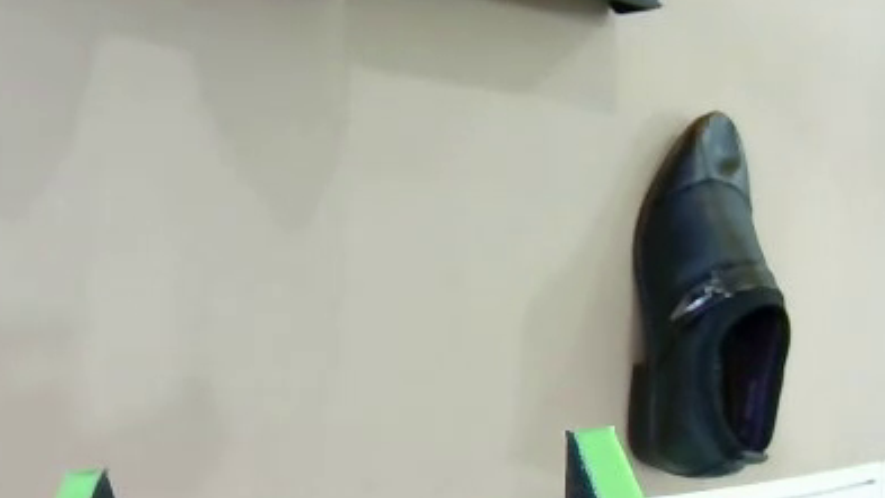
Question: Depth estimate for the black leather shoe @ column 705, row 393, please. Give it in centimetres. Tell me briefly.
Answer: Somewhere near 49.3 cm.

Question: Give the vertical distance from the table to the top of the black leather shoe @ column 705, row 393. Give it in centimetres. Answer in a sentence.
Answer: Its top is 8.9 cm up.

